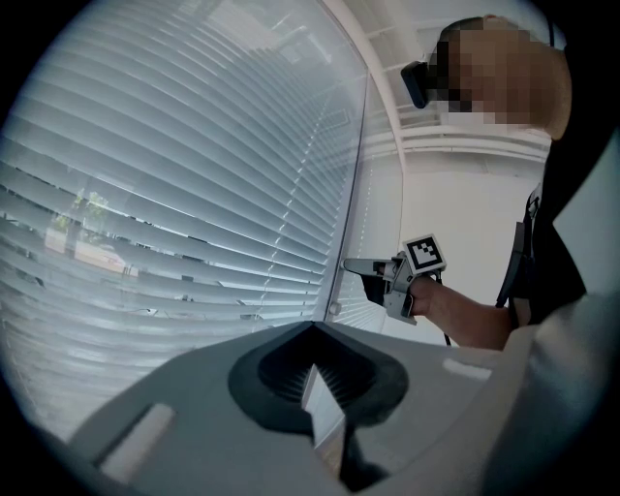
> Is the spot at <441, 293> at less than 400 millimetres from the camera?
Yes.
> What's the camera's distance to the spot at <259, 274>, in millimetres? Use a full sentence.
The spot at <259, 274> has a depth from the camera of 210 millimetres.
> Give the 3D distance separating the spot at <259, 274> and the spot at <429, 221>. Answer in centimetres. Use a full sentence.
The spot at <259, 274> and the spot at <429, 221> are 173.6 centimetres apart.
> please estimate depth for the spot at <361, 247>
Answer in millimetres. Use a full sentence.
From the viewpoint of this photo, the spot at <361, 247> is 490 millimetres away.
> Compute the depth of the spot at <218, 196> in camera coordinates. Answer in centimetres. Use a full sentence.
The range from the camera to the spot at <218, 196> is 15.2 centimetres.
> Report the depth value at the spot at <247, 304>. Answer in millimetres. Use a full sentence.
The spot at <247, 304> is at a depth of 197 millimetres.
